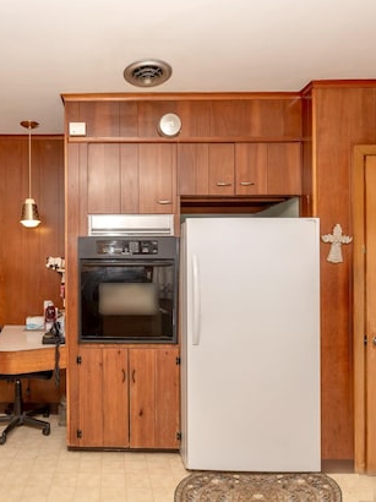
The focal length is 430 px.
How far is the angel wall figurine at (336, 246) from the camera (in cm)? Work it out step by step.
Edges: (336, 223), (336, 264)
True size ≈ 25.8 cm
Size in pixels = 264 - 223 = 41 px
Distance = focal length × true size / size in pixels = 430 × 25.8 / 41 = 270.6 cm
